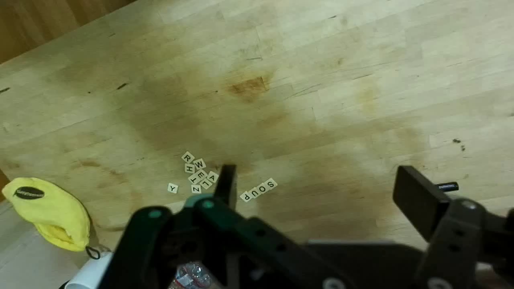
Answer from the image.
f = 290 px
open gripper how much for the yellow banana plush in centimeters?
9.9cm
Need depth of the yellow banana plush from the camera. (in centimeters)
61.2cm
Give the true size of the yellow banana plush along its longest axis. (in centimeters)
20.1cm
